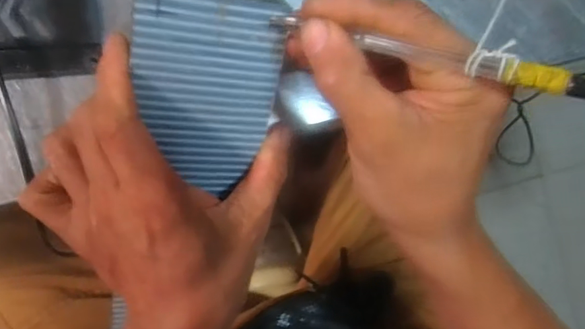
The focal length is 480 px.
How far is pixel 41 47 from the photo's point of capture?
0.842 feet

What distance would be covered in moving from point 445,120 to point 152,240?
0.14 m

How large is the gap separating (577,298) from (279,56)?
1.19 metres

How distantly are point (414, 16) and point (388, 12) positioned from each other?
1.1 centimetres

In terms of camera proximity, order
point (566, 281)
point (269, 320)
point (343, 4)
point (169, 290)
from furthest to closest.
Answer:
point (566, 281)
point (269, 320)
point (169, 290)
point (343, 4)

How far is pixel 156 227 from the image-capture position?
21.8 cm

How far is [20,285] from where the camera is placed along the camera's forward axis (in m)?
0.45

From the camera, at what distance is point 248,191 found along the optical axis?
25.5 centimetres

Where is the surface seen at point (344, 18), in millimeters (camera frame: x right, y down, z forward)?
(22, -61, 201)

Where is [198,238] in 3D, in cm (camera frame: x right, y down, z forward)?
(-4.4, 3.5, 22.7)

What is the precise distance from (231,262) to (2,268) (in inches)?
12.74

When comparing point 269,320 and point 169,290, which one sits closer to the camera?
point 169,290

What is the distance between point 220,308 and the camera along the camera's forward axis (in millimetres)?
242

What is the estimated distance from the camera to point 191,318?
24.0cm

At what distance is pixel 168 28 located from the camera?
21.3cm

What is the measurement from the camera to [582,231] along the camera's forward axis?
111.6 cm

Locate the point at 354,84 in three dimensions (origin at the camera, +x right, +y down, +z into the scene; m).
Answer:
(0.025, -0.033, 0.197)

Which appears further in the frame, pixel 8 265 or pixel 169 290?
pixel 8 265

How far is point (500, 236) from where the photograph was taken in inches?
47.79

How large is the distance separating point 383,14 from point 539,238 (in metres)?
1.13

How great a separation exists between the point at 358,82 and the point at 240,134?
0.08m

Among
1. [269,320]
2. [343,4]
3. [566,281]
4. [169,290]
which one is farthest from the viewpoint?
[566,281]

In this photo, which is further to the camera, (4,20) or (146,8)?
(4,20)
